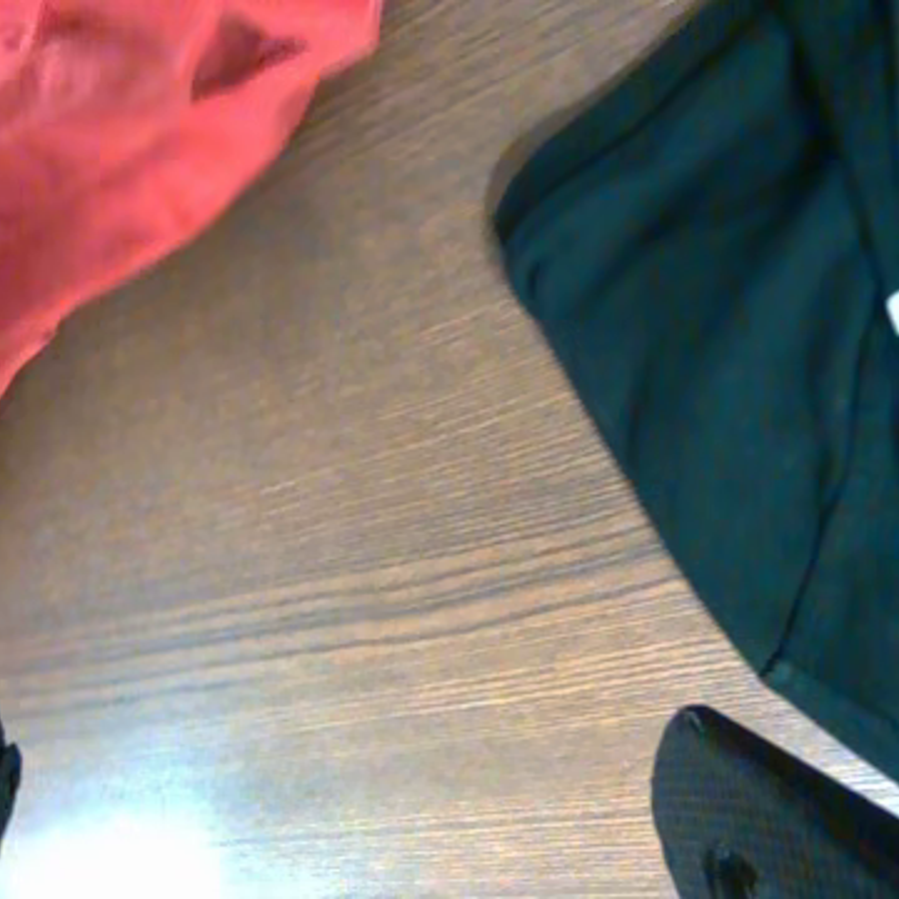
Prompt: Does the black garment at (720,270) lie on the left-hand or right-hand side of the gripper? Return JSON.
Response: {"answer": "right"}

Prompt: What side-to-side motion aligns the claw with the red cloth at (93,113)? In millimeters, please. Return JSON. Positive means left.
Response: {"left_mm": 78}

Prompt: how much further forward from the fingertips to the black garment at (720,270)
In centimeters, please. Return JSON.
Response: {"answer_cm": 15.7}

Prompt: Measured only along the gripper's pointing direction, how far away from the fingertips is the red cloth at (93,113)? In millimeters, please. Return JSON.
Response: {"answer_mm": 208}

